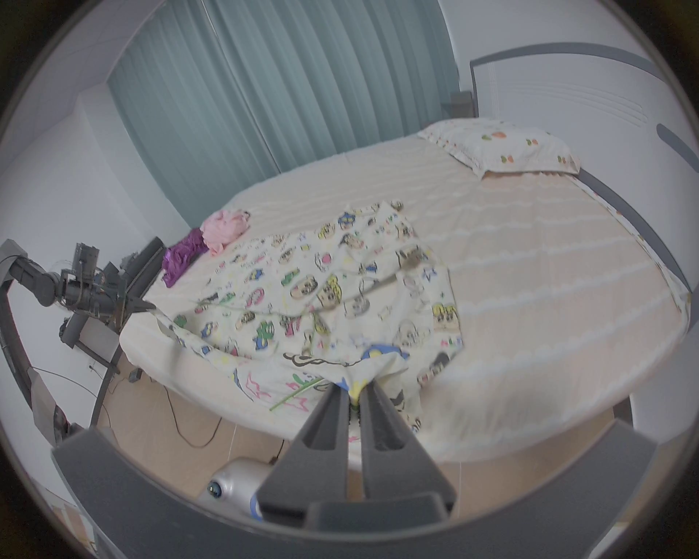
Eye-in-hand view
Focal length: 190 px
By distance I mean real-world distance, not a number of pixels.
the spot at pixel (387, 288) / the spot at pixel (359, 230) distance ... 16.2 cm.
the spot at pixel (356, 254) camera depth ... 33.4 cm.
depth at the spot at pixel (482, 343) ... 18.1 cm.
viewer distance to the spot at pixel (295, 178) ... 100.5 cm.
